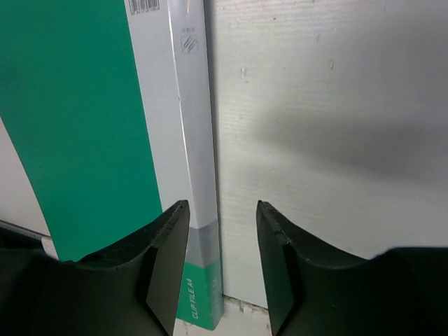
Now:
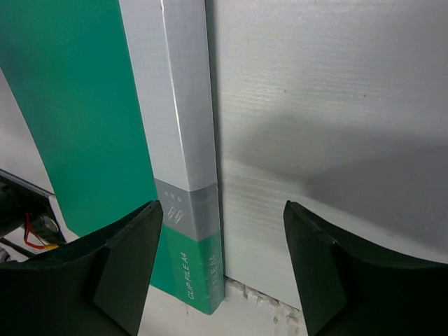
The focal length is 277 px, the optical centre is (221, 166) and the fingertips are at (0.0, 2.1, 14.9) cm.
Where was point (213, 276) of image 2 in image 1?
[214, 296]
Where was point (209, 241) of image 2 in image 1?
[212, 266]
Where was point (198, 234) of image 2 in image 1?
[203, 262]
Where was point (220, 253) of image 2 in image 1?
[219, 276]
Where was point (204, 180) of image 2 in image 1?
[207, 217]
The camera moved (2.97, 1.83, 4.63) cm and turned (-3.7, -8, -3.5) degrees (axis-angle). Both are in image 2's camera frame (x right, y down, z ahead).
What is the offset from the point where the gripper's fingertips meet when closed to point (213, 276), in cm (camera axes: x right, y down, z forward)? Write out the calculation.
Match in image 1: (214, 296)
Lens distortion: small
Corrected for the turn = (214, 296) rotated by (3.7, 8, 3.5) degrees = (245, 276)
Shift in x = 245 − 213 = 32 px
Pixels from centre = 245 − 221 = 24 px
Depth = (focal length × move right − pixels from centre × move ahead) ÷ shift = (277 × 2.97 − 24 × 4.63) ÷ 32 = (822.69 − 111.12) ÷ 32 = 711.57 ÷ 32 = 22.2 cm
Right of the camera = (x − centre x) × depth ÷ focal length = (213 − 221) × 22.2 ÷ 277 = -0.6 cm
Down from the camera = (y − centre y) × depth ÷ focal length = (276 − 166) × 22.2 ÷ 277 = 8.8 cm
From the fingertips = (right, down, depth) − fingertips = (-0.6, 8.8, 22.2) − (0.0, 2.1, 14.9) = (-0.6, 6.7, 7.3) cm
Between the fingers? no
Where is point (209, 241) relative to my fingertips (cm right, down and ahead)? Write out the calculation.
Match in image 1: (212, 266)
Lens distortion: small
Corrected for the turn = (212, 266) rotated by (3.7, 8, 3.5) degrees = (245, 247)
Shift in x = 245 − 209 = 36 px
Pixels from centre = 245 − 221 = 24 px
Depth = (focal length × move right − pixels from centre × move ahead) ÷ shift = (277 × 2.97 − 24 × 4.63) ÷ 36 = (822.69 − 111.12) ÷ 36 = 711.57 ÷ 36 = 19.8 cm
Right of the camera = (x − centre x) × depth ÷ focal length = (209 − 221) × 19.8 ÷ 277 = -0.9 cm
Down from the camera = (y − centre y) × depth ÷ focal length = (241 − 166) × 19.8 ÷ 277 = 5.4 cm
From the fingertips = (right, down, depth) − fingertips = (-0.9, 5.4, 19.8) − (0.0, 2.1, 14.9) = (-0.9, 3.3, 4.9) cm
Between the fingers? no
